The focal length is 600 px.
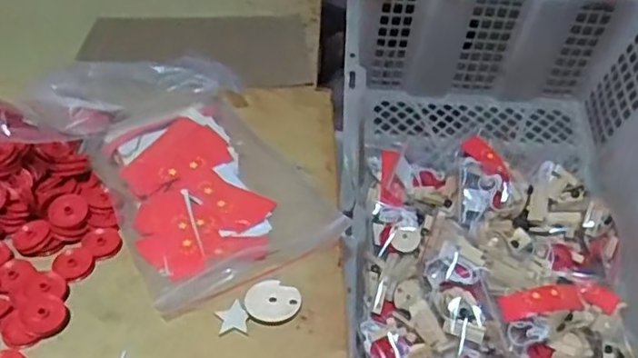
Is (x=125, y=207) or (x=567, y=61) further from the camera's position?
(x=567, y=61)

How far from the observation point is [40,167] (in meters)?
0.508

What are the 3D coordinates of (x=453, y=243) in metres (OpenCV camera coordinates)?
(0.147, 0.070, 0.660)

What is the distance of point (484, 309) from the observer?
2.006 feet

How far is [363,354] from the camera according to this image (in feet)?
1.972

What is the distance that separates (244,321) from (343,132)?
0.729 ft

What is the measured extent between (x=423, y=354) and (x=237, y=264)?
251 mm

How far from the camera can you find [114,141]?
0.534 metres

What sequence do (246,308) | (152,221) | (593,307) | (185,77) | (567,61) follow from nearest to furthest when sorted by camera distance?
(246,308), (152,221), (185,77), (593,307), (567,61)

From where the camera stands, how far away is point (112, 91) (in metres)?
0.586

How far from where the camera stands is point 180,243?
0.465 metres

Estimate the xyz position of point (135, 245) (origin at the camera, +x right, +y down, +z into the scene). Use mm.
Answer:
(-142, 52, 465)

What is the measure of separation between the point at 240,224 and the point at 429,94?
39.3 cm

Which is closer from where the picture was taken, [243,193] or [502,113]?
[243,193]

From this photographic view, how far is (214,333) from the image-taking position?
0.406 meters

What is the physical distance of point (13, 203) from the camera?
0.473 metres

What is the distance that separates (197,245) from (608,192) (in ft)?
1.636

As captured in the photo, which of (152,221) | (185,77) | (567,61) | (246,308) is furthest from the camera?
(567,61)

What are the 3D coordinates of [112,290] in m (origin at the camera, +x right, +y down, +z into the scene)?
(-0.149, 0.080, 0.434)

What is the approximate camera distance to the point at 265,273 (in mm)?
445

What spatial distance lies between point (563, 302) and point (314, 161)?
0.288 metres

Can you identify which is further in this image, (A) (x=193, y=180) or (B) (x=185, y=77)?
(B) (x=185, y=77)

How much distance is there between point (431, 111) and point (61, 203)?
477 millimetres
